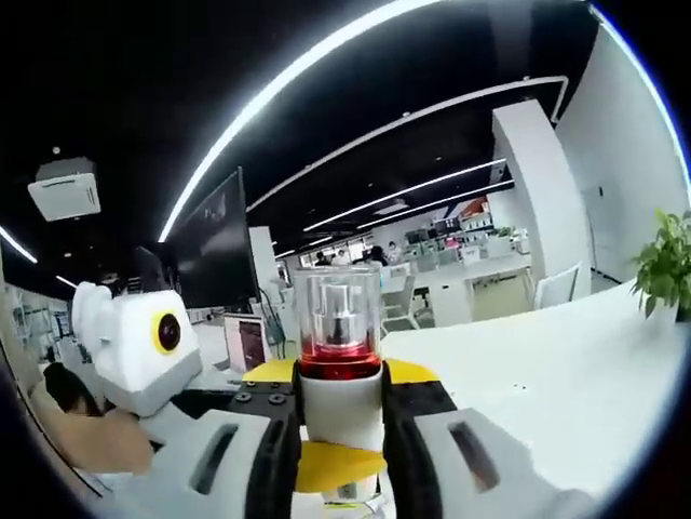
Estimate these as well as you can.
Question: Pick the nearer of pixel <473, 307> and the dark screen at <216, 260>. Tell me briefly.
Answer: Going with the dark screen at <216, 260>.

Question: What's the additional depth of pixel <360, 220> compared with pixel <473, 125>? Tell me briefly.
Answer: Estimated 2.81 m.

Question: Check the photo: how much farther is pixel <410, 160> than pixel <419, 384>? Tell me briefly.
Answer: I'd say 3.50 m.

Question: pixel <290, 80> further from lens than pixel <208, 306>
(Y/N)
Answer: Y

